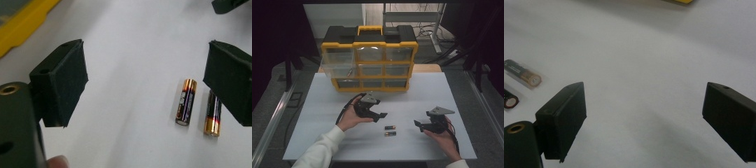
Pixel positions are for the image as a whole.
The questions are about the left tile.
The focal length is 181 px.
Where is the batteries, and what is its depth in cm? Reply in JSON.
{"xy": [185, 101], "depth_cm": 18.6}
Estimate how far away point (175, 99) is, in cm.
20.0
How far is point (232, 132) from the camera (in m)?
0.18
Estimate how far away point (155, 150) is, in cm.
17.2
